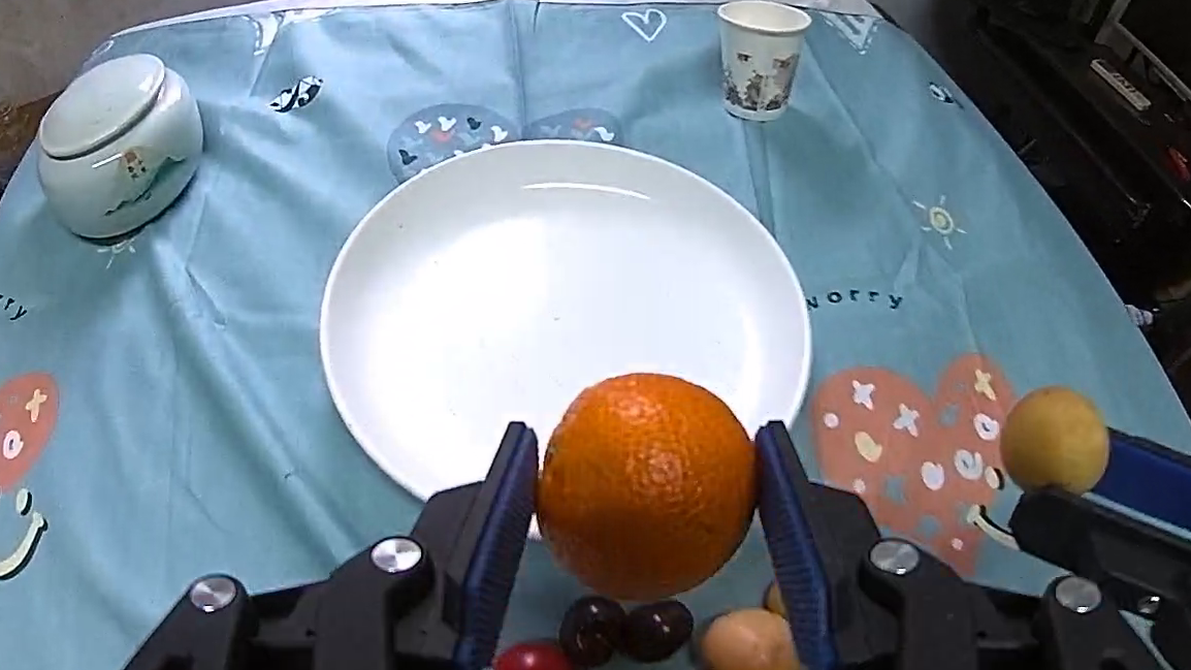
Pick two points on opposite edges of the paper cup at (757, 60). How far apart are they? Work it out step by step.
Real span ≈ 6.0 cm
Endpoints: (720, 60), (799, 60)
Span in the image = 799 - 720 = 79 px
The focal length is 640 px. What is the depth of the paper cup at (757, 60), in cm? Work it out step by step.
Depth = focal length × real span / span in the image = 640 × 6.0 / 79 = 48.6 cm
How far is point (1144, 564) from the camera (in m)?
0.087
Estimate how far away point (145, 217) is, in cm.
32.8
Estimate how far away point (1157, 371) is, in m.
0.382
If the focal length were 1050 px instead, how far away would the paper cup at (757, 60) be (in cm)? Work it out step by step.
Depth = focal length × real span / span in the image = 1050 × 6.0 / 79 = 79.7 cm
